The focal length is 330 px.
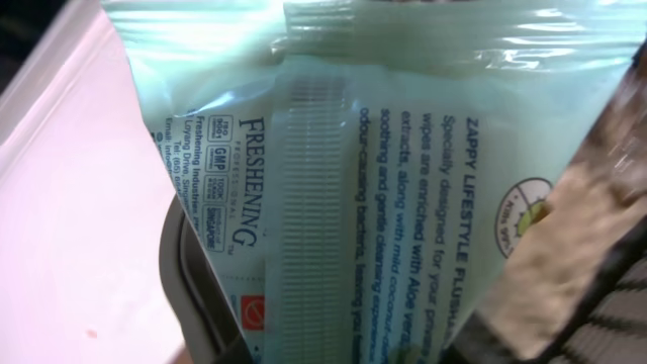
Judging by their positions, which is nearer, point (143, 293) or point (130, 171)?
point (130, 171)

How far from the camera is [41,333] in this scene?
0.434 meters

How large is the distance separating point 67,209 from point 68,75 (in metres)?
0.159

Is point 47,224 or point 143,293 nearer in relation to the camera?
point 47,224

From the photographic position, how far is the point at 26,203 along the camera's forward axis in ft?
1.154

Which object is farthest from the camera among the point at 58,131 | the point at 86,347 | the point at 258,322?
the point at 86,347

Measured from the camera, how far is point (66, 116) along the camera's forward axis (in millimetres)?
328

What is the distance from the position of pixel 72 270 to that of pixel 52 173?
14.2 cm

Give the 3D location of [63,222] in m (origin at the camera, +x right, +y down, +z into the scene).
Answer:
(-0.309, 0.048, 0.383)

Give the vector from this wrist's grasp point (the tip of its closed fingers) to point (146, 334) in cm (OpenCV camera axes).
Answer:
(-30.0, 22.1, 45.1)

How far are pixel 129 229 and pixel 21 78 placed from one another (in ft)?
0.676

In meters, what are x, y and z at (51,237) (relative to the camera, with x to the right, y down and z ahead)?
(-0.325, 0.065, 0.385)

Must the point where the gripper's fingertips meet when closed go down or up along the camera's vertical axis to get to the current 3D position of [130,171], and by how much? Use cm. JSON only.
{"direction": "up", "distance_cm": 4.7}

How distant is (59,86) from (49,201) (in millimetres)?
135

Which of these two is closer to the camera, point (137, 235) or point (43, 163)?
point (43, 163)

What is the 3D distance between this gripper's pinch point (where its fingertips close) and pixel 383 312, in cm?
4.1

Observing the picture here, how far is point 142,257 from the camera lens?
46.1 centimetres

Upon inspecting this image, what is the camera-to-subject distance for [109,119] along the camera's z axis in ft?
1.156

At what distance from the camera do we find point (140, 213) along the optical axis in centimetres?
42.5

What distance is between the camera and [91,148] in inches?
14.06

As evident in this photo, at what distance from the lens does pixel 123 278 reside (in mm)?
462

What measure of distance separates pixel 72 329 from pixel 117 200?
216mm

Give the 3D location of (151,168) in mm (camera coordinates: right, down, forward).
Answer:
(-214, -18, 402)

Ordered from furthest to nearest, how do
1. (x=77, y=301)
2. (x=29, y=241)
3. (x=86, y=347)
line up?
(x=86, y=347) > (x=77, y=301) > (x=29, y=241)

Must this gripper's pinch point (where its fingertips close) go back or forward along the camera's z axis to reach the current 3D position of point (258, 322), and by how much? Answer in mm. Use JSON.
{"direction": "back", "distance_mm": 36}

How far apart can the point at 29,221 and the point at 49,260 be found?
61mm

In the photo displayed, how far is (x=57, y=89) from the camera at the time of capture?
0.312 metres
